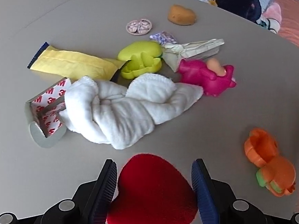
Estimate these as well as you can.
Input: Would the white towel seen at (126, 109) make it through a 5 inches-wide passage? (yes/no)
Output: yes
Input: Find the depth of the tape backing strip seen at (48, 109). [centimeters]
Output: 19.3 centimeters
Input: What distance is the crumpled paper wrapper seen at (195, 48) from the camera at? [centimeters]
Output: 24.0 centimeters
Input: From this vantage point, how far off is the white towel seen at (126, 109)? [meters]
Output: 0.177 meters
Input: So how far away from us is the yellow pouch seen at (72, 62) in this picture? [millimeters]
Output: 230 millimeters
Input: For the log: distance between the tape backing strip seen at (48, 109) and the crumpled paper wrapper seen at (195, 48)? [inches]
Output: 7.1 inches
